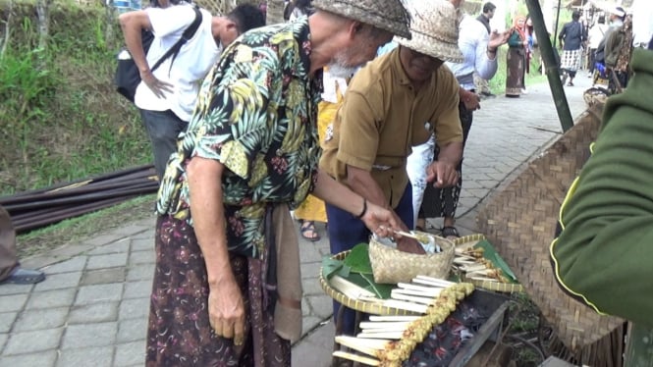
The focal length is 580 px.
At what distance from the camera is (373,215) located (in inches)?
90.6

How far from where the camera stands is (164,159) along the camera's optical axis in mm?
4164

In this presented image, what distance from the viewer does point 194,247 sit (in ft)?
6.07

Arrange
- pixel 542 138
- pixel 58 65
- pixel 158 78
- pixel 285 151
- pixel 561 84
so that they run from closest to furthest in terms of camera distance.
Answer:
1. pixel 285 151
2. pixel 561 84
3. pixel 158 78
4. pixel 58 65
5. pixel 542 138

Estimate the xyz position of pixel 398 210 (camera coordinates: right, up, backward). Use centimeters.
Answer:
(38, -14, -303)

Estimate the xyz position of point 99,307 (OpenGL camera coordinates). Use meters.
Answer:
(-1.39, -0.76, -3.53)

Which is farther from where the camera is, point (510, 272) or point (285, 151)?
point (510, 272)

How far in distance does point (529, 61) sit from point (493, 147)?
400 inches

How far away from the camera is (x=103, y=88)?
24.3 ft

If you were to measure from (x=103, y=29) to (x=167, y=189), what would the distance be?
6.90 m

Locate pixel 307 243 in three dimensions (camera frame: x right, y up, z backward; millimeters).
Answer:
(-145, -469, -4473)

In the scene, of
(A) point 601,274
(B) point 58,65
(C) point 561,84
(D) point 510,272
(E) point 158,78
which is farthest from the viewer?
(B) point 58,65

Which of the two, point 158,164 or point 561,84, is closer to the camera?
point 561,84

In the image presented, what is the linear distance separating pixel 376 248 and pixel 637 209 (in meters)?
1.38

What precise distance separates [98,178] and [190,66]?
99.9 inches

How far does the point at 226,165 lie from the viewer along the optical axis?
5.32 ft

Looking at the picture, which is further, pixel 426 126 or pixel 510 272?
pixel 426 126

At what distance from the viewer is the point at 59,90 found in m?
6.97

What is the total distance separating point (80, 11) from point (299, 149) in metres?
7.08

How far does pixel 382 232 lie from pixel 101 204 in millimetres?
4120

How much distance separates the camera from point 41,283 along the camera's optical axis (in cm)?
383

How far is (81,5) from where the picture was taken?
807 cm

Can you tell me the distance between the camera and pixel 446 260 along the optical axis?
2111 mm
